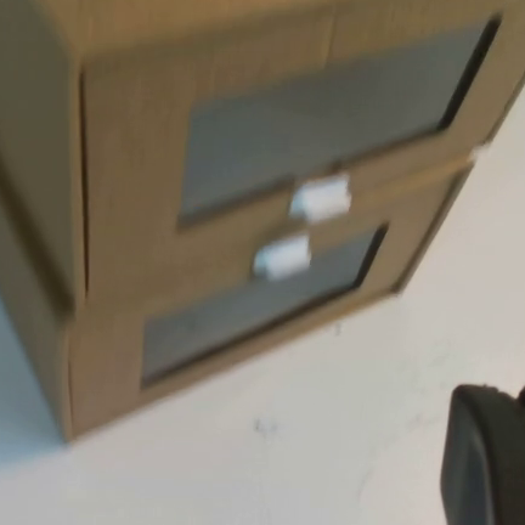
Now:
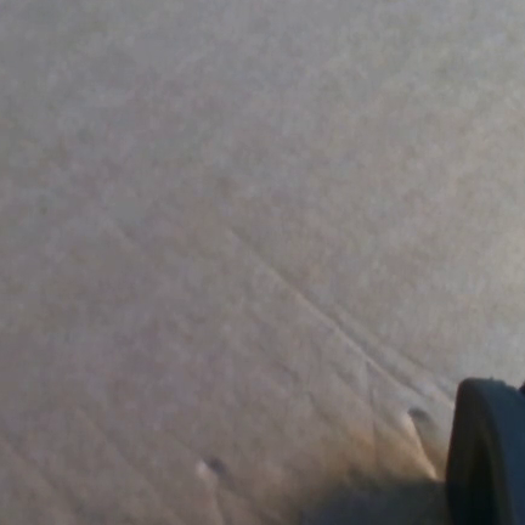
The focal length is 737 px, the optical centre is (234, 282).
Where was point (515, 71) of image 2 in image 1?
out of view
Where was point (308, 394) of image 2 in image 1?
out of view
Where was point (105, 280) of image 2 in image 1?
out of view
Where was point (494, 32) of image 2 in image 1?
out of view
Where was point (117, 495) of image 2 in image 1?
out of view
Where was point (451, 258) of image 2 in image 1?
out of view
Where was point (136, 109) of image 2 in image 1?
out of view
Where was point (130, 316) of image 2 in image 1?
out of view
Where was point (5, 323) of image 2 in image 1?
out of view
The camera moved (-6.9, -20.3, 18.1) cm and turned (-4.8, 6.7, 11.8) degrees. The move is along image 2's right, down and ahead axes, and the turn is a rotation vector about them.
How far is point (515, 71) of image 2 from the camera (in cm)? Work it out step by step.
Match in image 1: out of view, so can't triangulate
Depth: about 14.1 cm
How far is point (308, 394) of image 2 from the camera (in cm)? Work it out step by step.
Match in image 1: out of view, so can't triangulate
Depth: about 9.5 cm
